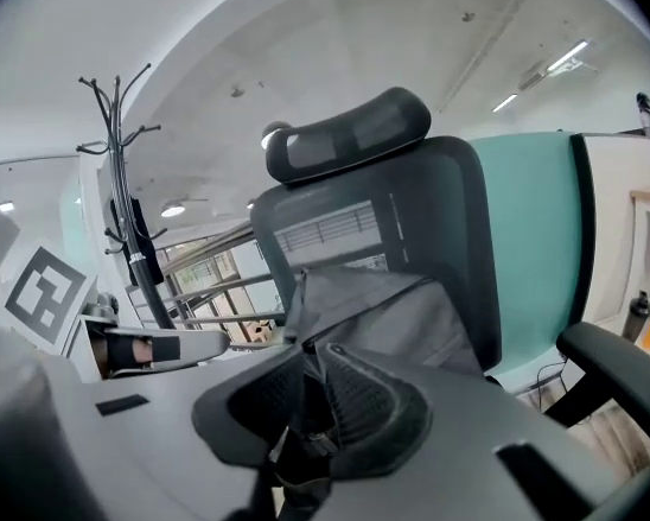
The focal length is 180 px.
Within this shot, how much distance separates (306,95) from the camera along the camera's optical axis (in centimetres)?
261.3

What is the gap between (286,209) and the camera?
0.387 metres

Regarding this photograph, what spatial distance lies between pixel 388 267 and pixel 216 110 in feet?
11.539

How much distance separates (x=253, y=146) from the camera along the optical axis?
3465mm

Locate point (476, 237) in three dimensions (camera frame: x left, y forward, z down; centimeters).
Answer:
(-29.6, 29.4, -4.3)

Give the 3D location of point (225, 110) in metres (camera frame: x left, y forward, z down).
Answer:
(1.608, 2.200, -2.479)

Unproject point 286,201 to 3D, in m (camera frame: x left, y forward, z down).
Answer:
(0.086, 0.387, -0.134)

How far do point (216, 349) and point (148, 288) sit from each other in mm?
483

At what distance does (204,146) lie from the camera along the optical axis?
8.904ft

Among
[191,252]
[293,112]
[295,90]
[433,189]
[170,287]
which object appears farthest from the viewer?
[293,112]

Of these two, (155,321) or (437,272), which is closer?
(437,272)

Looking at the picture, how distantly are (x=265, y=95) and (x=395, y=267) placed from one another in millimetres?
3541

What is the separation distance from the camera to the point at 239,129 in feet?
9.104

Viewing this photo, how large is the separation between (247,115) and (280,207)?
11.541ft

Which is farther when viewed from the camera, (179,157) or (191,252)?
(179,157)

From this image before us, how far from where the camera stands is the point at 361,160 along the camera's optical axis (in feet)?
1.139

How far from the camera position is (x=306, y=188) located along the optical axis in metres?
0.379

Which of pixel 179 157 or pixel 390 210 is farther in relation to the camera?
pixel 179 157

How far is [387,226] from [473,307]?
0.820ft

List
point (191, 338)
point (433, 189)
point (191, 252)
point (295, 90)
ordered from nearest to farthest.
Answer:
point (191, 338) → point (433, 189) → point (191, 252) → point (295, 90)

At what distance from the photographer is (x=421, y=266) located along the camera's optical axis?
0.336m

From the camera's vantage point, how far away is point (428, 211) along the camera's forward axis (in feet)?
1.058

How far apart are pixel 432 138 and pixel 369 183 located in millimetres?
172
